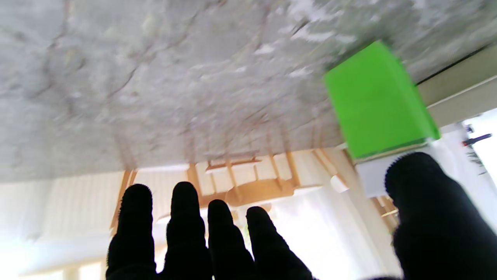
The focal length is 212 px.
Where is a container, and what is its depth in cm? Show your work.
Position in the image: (378, 100)
Endpoints: (358, 52), (398, 151)
Size in the image = √((398 − 358)² + (151 − 52)²) = 107 px
Real size ≈ 9.4 cm
Depth = focal length × real size / size in the image = 212 × 9.4 / 107 = 18.6 cm
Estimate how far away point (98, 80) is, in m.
0.179
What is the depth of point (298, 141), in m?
0.528
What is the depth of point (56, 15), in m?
0.120
